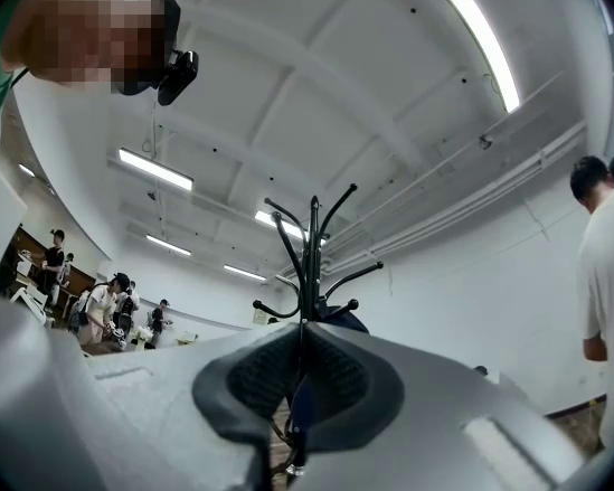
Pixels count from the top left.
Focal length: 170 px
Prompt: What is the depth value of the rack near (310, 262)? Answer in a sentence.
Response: Measured from the camera, the rack near (310, 262) is 44.7 cm away.

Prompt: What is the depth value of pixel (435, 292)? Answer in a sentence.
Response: Measured from the camera, pixel (435, 292) is 209.0 cm away.

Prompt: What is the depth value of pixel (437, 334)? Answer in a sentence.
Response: Measured from the camera, pixel (437, 334) is 182.6 cm away.

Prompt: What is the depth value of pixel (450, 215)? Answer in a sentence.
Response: Measured from the camera, pixel (450, 215) is 194.6 cm away.

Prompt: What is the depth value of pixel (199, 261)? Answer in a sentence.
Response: Measured from the camera, pixel (199, 261) is 474.3 cm away.

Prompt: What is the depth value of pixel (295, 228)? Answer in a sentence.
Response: Measured from the camera, pixel (295, 228) is 263.9 cm away.

